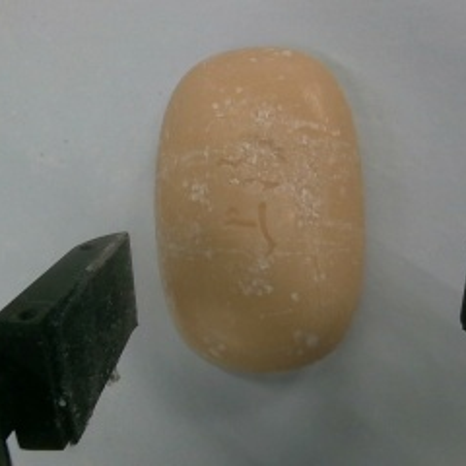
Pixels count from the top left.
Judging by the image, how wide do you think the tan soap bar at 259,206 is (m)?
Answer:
0.055 meters
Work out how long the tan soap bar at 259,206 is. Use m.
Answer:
0.086 meters
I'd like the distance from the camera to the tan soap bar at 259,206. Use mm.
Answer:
107 millimeters
